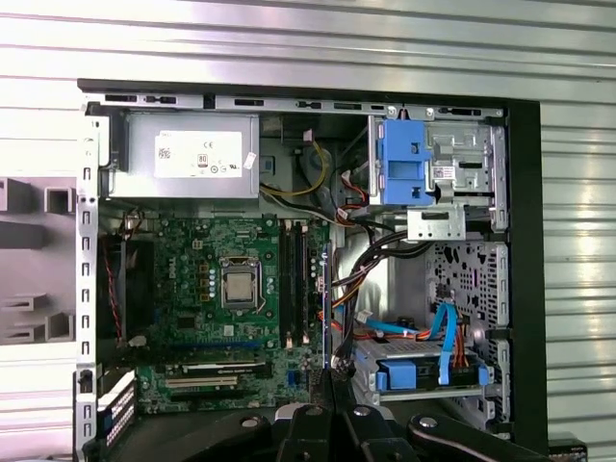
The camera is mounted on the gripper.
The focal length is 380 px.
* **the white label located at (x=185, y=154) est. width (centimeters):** 4.3
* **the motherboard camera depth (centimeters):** 48.7
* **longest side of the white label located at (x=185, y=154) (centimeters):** 7.9
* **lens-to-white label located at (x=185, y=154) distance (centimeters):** 34.8
